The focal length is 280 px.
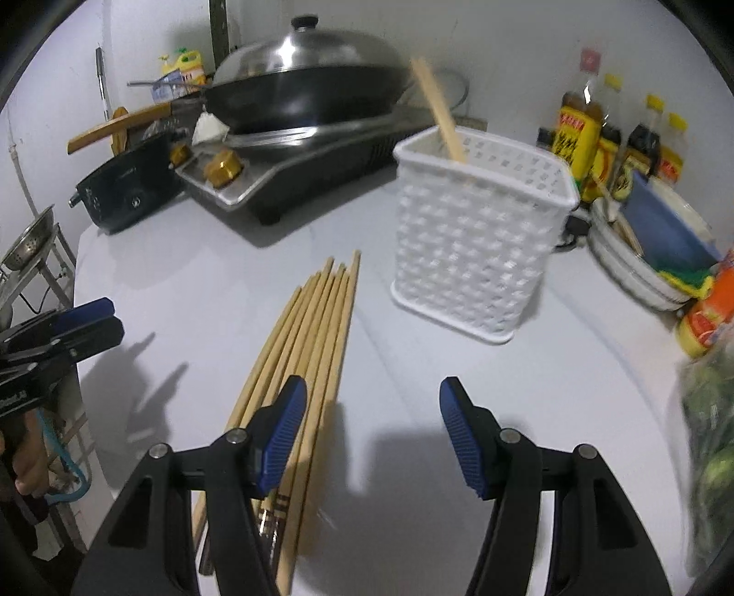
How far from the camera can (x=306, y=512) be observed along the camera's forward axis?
0.118 m

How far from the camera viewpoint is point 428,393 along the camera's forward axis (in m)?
0.168

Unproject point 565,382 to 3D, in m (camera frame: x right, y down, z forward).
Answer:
(0.141, 0.055, 0.165)

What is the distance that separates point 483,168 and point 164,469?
25.4cm

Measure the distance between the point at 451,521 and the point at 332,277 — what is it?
0.654 feet

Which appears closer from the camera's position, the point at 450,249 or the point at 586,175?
the point at 450,249

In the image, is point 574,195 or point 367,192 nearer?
point 574,195

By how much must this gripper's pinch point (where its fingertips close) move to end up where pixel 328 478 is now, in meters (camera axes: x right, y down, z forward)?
(-0.025, 0.058, 0.005)

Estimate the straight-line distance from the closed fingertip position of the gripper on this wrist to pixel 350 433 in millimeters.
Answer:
46

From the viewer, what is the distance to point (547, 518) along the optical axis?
10.5 centimetres

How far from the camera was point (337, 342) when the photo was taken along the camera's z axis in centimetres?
19.2

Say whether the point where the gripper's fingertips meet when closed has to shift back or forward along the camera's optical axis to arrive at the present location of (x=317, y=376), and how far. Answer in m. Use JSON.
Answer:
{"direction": "forward", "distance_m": 0.043}

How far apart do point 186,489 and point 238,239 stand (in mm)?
279

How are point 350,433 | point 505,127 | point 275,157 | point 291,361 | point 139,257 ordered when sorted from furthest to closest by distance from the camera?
1. point 505,127
2. point 139,257
3. point 275,157
4. point 291,361
5. point 350,433

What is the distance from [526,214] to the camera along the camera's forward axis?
0.118 meters

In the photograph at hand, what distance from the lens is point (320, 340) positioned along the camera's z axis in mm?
190

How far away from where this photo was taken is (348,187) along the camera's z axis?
35.6 centimetres

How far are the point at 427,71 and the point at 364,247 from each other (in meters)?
0.176

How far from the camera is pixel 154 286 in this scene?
24.3 centimetres

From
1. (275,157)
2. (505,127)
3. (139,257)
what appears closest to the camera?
(275,157)

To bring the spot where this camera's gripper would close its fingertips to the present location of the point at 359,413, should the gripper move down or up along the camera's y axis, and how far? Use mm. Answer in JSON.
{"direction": "down", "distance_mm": 28}

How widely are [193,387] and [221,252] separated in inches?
6.28

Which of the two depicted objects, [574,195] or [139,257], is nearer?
[574,195]

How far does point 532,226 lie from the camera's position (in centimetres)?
12.1

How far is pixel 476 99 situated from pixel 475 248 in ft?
1.539

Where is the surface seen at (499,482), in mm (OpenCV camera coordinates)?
(35, 48, 61)

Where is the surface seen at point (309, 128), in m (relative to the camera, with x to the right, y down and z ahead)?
(-0.073, -0.210, 0.280)
